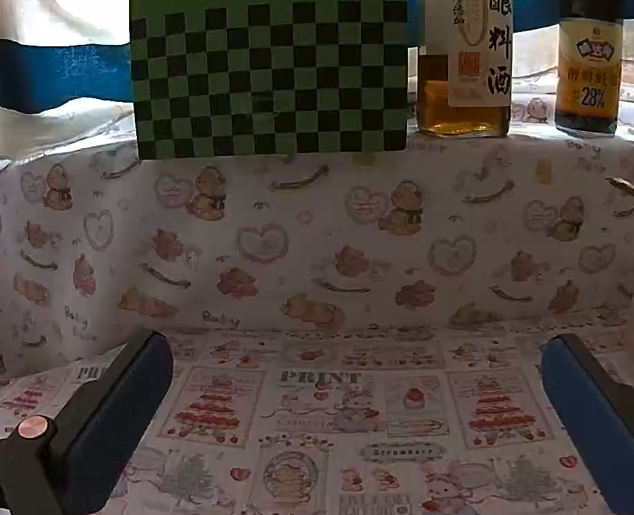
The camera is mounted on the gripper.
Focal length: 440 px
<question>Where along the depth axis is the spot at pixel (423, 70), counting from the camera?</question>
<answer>28.2 cm</answer>
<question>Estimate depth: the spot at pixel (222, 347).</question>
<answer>32.4 cm</answer>
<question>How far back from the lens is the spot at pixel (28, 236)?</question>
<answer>31.6 cm</answer>
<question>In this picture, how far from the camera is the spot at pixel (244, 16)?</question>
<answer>22.5 cm</answer>
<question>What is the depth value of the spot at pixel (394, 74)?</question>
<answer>24.0 cm</answer>
